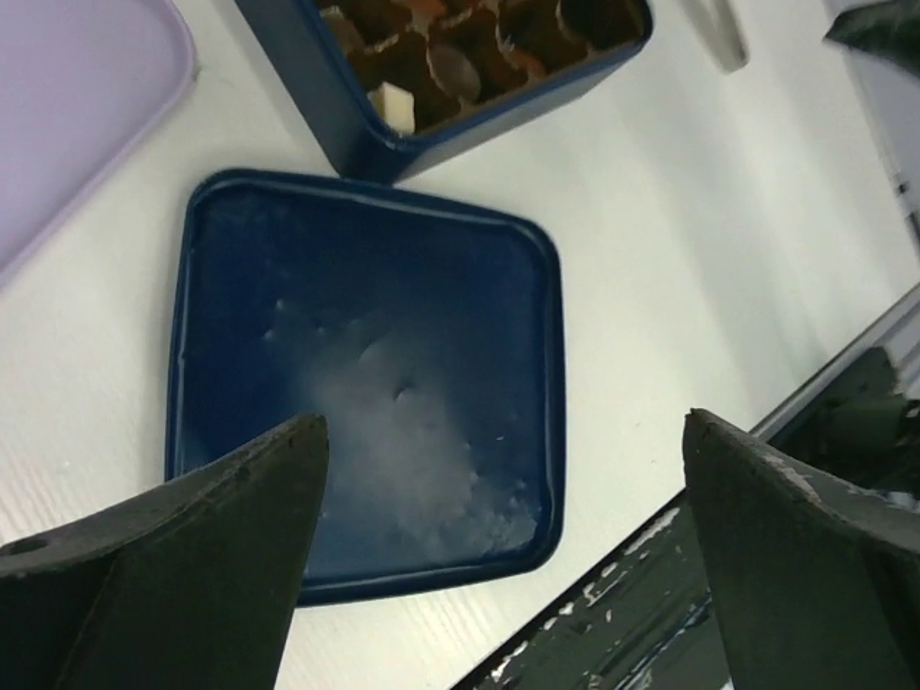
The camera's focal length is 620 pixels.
### Is the gripper to the right or left of the lilac tray at pixel <38, 82> in the image?
right

### On screen, must the blue box at pixel <377, 154> move down or up to reach the dark blue lid?
down

### Please indicate whether the gripper jaws are to the right or left of the blue box at pixel <377, 154> in the image.
right

### Which direction should the gripper move sideways to give the dark blue lid a wide berth?
right

### Vertically in the image, from the dark blue lid to the lilac tray at pixel <38, 82>: up or down?
up

